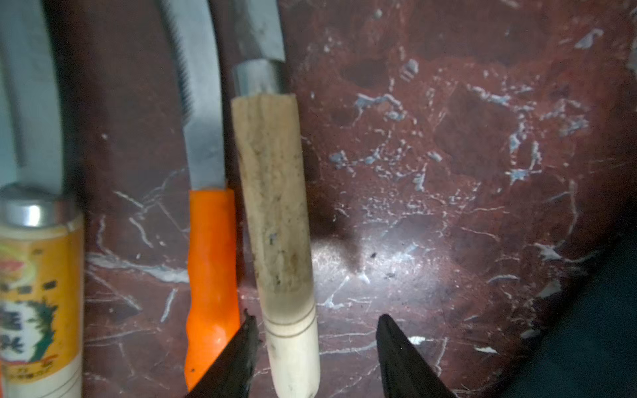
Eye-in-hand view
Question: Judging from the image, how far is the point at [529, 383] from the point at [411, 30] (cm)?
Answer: Approx. 18.5 cm

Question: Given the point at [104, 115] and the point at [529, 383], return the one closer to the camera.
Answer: The point at [104, 115]

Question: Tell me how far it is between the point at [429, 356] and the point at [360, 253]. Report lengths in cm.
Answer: Approx. 8.7 cm

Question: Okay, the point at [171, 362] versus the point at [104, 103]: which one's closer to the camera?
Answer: The point at [104, 103]

